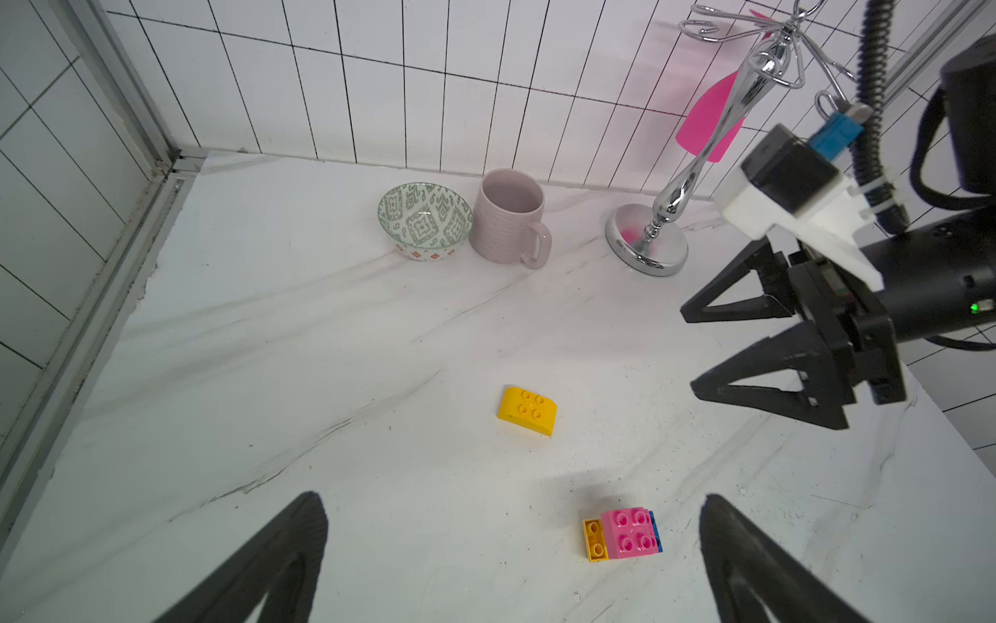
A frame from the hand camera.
Input: Using depth, how far is the ceramic bowl at pixel <426, 221> from the ribbed mug at pixel <509, 217> in centimetres? Round it.
Output: 13 centimeters
Input: how wide the ribbed mug at pixel <509, 217> is in centimetres? Round it.
Output: 9 centimeters
